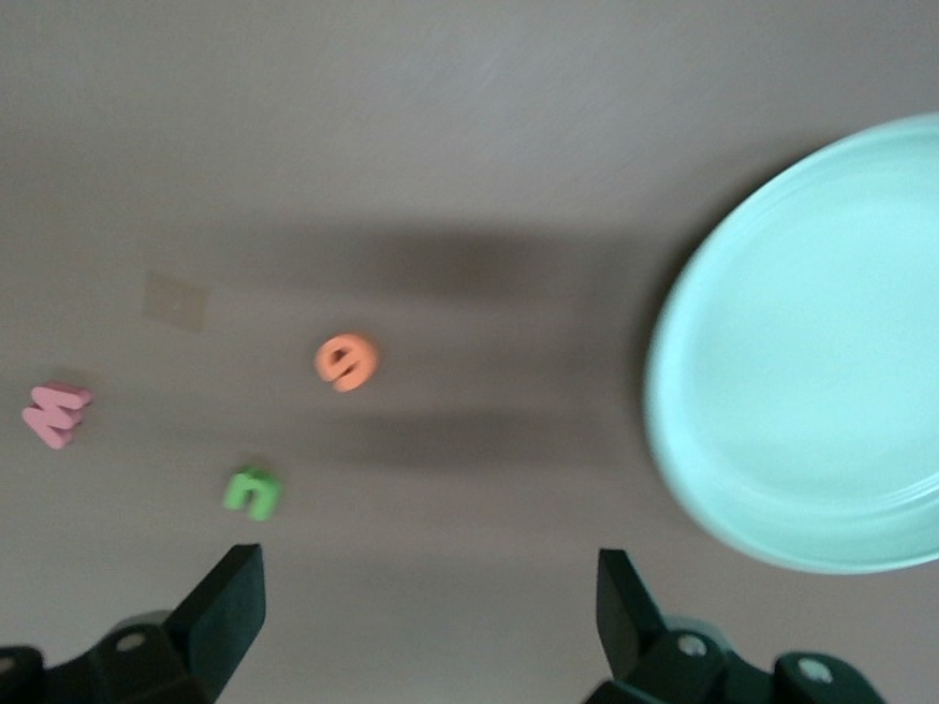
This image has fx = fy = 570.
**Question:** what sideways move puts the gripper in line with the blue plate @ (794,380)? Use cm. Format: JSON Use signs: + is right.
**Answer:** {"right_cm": 15.9}

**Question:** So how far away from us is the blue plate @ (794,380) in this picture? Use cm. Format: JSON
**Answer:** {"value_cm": 25.9}

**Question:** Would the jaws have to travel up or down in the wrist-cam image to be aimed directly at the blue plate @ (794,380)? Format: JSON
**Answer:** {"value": "up"}

